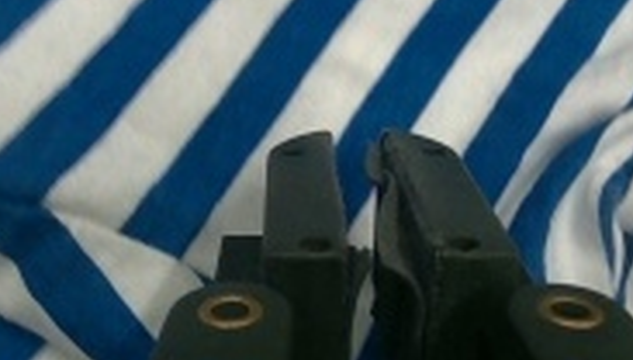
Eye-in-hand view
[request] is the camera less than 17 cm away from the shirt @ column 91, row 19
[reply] yes
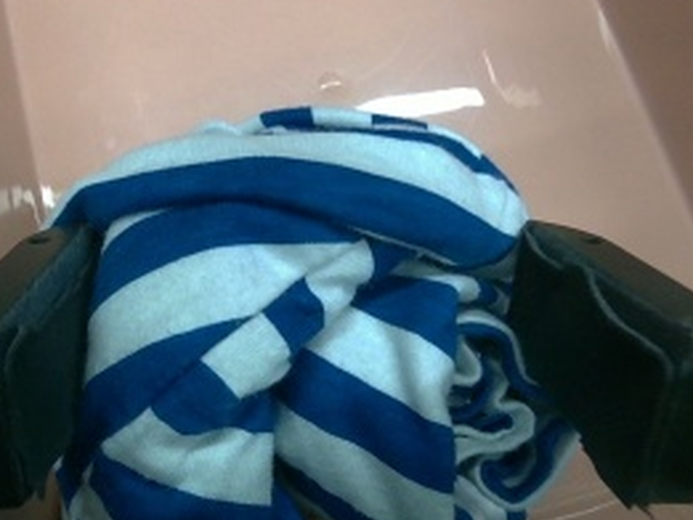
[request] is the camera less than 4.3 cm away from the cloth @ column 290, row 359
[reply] no
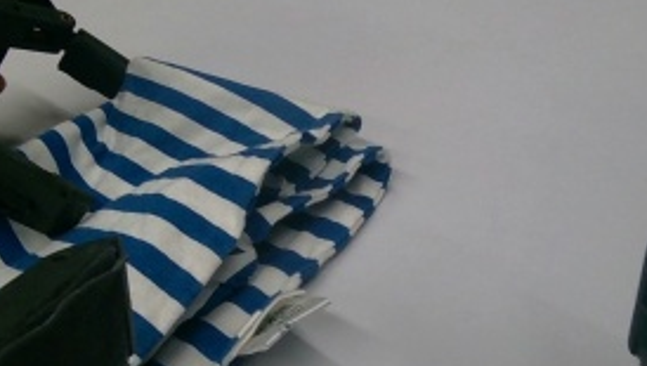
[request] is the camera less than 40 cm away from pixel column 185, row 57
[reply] yes
